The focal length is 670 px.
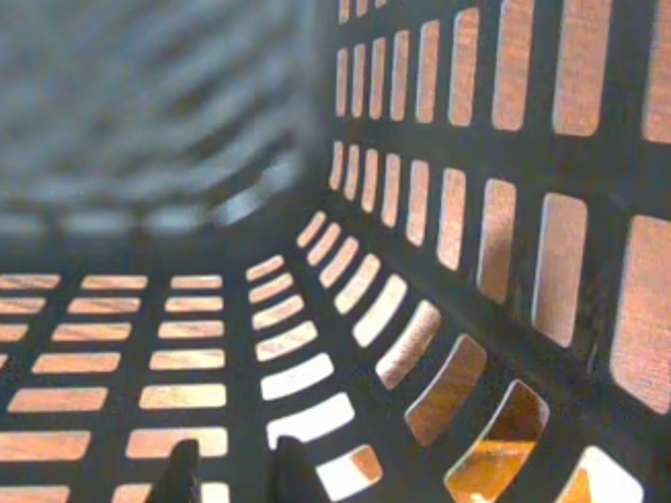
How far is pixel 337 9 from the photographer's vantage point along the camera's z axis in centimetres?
25.9

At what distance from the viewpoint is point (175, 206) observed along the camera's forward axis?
285 mm

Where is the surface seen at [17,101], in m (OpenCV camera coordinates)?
(-0.135, -0.064, 0.266)

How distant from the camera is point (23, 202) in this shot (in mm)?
275

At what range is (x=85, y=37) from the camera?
265 mm

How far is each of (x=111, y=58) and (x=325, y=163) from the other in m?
0.100

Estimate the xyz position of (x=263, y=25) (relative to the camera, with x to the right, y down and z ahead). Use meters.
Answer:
(-0.030, -0.095, 0.275)

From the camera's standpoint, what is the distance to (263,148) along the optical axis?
0.937ft

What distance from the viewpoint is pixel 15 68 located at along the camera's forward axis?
0.263 metres

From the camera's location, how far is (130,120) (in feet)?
0.901

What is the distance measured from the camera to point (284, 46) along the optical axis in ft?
0.911

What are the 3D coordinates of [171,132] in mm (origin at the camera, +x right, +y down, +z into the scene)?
(-71, -51, 278)

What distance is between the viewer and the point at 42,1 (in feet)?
0.850
